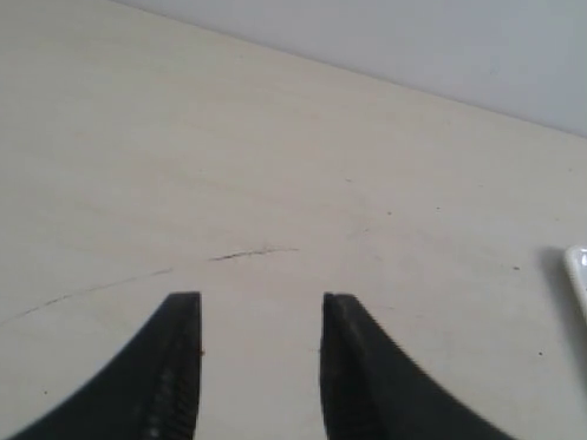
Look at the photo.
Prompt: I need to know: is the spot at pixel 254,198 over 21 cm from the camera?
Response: Yes

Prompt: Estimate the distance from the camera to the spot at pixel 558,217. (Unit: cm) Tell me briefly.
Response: 53.4 cm from the camera.

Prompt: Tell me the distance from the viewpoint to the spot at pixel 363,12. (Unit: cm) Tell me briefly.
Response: Estimated at 62.0 cm.

